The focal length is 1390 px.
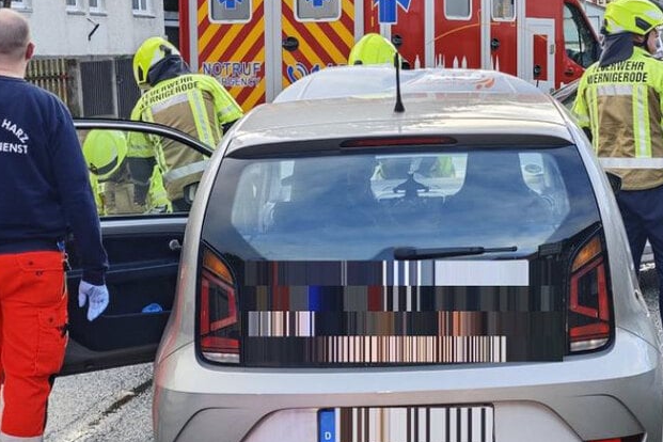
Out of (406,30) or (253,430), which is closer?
(253,430)

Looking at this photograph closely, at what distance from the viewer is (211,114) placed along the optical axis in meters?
8.07

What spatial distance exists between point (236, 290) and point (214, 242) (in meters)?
0.17

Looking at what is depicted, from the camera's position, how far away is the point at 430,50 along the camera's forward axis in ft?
48.2

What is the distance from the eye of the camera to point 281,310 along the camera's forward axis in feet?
13.6

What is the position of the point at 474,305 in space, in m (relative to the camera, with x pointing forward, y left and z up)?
(4.12, -0.42, -0.25)

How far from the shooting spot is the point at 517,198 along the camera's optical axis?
424cm

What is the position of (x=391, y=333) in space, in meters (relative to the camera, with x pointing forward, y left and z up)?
(4.11, -0.18, -0.33)

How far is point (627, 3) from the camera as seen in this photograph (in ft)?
23.9

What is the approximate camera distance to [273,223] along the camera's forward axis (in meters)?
4.24

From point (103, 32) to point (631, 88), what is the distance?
98.3 feet

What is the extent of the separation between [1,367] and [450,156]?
191cm

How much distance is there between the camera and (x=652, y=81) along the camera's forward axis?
7022mm

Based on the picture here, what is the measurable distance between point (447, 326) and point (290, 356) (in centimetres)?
47

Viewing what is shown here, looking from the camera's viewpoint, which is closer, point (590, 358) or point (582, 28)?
point (590, 358)

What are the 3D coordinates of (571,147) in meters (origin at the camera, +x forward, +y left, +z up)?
(4.33, -0.74, 0.23)

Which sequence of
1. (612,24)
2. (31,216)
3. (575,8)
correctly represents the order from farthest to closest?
(575,8)
(612,24)
(31,216)

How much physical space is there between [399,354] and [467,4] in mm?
11373

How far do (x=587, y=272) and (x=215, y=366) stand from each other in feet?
3.78

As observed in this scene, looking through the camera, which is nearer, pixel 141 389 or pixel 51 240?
pixel 51 240

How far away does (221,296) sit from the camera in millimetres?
4188

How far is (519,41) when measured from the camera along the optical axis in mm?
16012

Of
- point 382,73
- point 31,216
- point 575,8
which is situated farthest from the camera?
point 575,8
